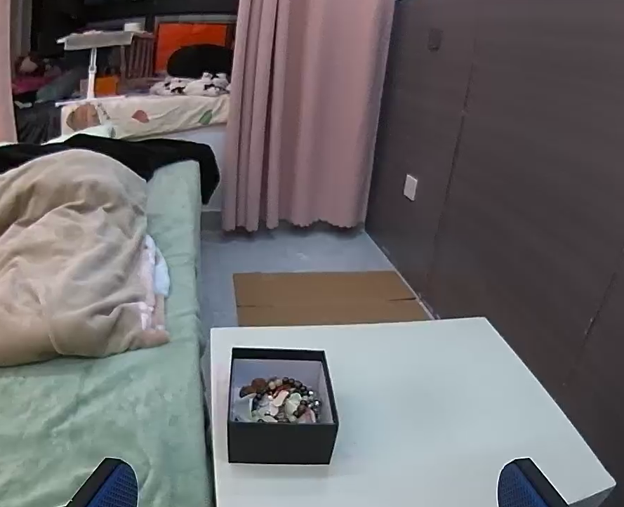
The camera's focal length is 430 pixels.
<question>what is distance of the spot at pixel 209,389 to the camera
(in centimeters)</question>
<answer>51.1</answer>
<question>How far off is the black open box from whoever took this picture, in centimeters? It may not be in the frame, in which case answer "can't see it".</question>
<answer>41.9</answer>
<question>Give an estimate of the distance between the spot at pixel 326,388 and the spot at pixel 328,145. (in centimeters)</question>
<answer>162.0</answer>
